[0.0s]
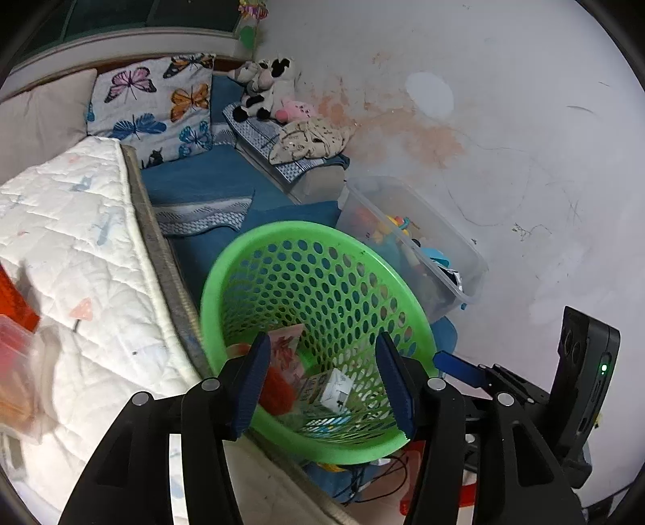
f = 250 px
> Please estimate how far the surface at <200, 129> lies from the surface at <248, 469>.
117.9 centimeters
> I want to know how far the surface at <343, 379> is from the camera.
35.0 centimeters
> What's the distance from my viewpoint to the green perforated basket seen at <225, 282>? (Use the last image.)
20.2 centimeters
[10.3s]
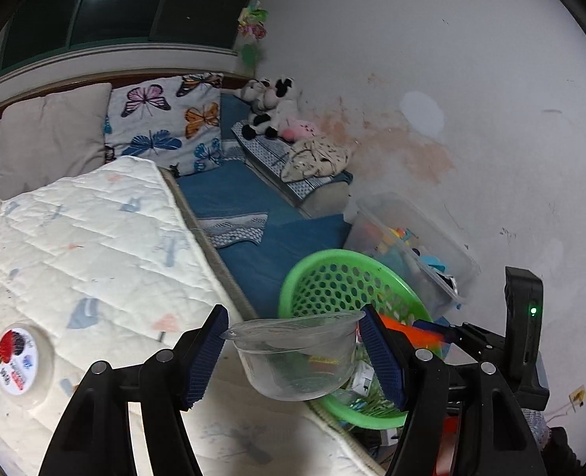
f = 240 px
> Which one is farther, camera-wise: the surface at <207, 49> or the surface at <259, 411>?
the surface at <207, 49>
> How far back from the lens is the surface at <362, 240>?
70.5 centimeters
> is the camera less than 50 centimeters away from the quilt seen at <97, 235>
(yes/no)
yes
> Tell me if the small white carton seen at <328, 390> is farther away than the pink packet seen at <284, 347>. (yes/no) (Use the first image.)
no
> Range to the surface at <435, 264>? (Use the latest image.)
72.2 centimeters
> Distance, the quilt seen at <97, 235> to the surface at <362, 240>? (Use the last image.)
65.8 centimeters
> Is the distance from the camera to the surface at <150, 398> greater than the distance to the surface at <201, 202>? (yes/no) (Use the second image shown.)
no
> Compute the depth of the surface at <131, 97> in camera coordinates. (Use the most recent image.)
70.4 centimeters
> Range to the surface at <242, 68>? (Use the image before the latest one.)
84.9 centimeters
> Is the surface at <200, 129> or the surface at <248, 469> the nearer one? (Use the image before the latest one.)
the surface at <248, 469>
